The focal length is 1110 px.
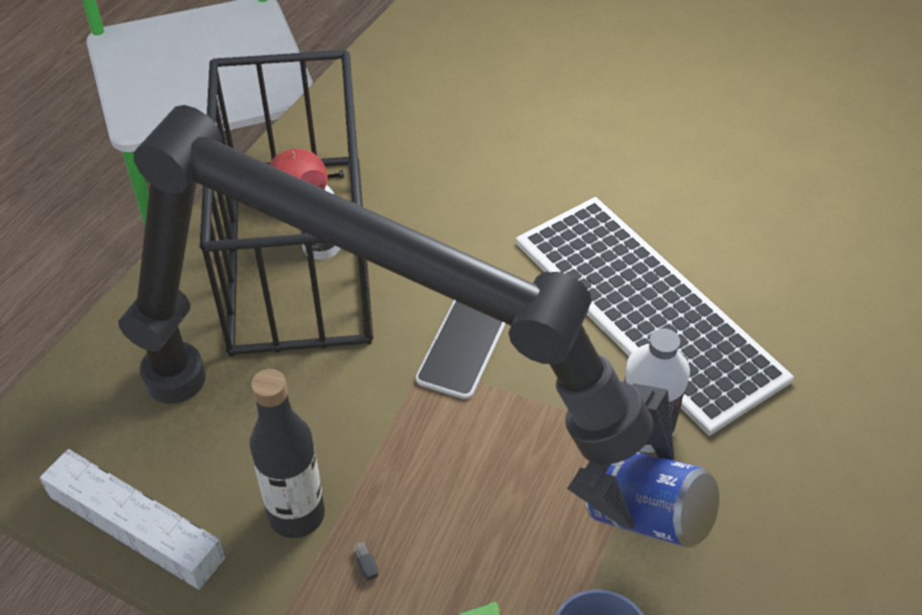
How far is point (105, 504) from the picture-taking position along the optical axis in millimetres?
1134

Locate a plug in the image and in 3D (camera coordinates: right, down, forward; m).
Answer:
(366, 562), at (-0.095, 0.257, 1.123)

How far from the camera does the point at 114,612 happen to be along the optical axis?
2102mm

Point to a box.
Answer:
(133, 519)

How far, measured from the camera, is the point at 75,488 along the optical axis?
1.15 meters

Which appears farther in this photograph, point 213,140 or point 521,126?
point 521,126

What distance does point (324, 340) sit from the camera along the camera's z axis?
4.284 feet

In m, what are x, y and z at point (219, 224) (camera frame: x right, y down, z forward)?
(-0.279, -0.096, 1.288)

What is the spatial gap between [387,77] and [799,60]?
0.62 meters

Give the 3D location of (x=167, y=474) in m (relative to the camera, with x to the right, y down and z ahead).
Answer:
(-0.317, 0.180, 1.204)

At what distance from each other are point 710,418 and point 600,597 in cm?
29.3

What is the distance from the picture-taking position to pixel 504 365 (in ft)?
4.27

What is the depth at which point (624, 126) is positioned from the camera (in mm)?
1577

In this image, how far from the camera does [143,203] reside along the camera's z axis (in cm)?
240.6

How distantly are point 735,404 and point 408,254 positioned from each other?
0.51 metres

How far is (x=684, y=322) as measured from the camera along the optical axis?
1.32 meters

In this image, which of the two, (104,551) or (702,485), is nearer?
(702,485)

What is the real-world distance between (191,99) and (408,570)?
151.0 centimetres

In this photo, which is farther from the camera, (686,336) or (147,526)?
(686,336)
